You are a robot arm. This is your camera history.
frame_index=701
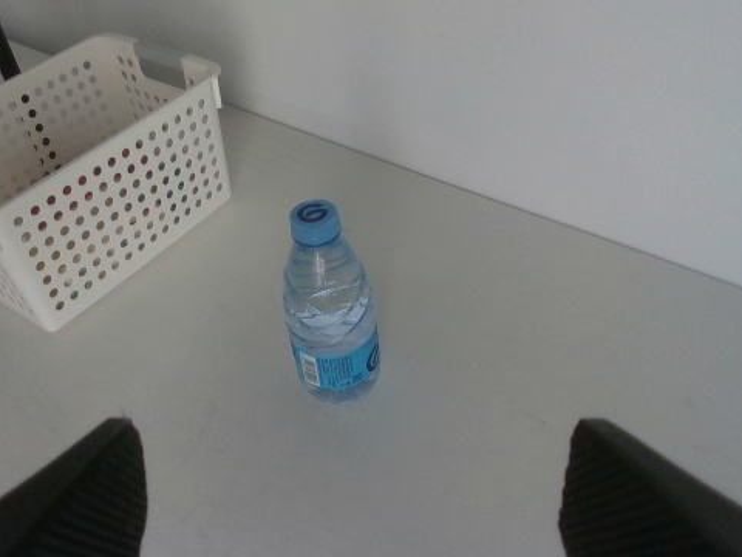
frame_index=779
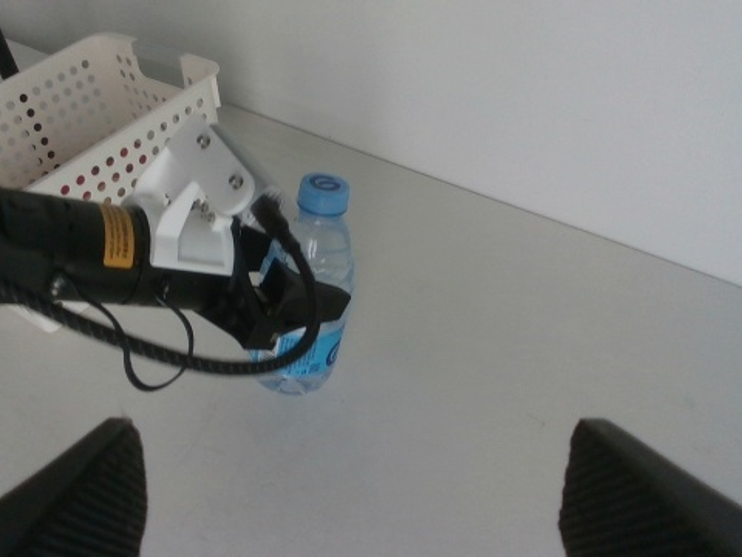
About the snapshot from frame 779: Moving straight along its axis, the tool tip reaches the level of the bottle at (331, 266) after 0.320 meters.
